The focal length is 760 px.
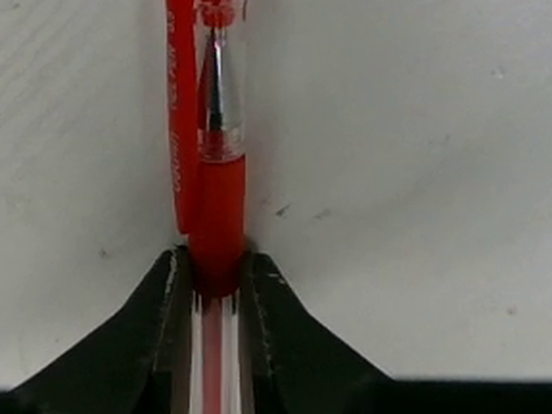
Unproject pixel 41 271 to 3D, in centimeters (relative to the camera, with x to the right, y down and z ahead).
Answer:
(-4.7, 1.3, 14.7)

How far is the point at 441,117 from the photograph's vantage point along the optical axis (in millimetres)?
132

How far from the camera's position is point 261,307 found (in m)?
0.110

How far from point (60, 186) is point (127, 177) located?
0.042 ft

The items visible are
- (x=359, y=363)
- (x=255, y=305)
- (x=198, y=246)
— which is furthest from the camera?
(x=198, y=246)

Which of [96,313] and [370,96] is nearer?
[370,96]

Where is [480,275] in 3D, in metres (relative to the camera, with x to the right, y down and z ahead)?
(0.040, 0.013, 0.152)

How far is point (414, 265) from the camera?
15.0cm

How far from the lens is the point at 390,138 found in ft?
0.438

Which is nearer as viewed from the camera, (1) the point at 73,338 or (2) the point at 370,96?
(2) the point at 370,96

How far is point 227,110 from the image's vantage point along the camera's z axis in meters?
0.124

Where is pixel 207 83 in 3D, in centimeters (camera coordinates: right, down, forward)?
(-1.1, -2.0, 12.1)

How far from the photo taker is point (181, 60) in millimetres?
119

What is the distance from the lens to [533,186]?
141 millimetres

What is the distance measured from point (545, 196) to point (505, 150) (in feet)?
0.044

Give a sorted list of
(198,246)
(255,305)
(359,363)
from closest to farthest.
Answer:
(359,363)
(255,305)
(198,246)

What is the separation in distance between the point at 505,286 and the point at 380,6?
6.5 cm

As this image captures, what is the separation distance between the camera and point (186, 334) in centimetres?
13.6

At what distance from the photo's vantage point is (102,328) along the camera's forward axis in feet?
0.330

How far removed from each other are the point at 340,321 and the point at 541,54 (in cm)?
6.6

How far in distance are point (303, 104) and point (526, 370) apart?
0.082m

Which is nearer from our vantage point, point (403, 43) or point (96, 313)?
point (403, 43)

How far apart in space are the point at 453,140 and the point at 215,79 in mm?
44
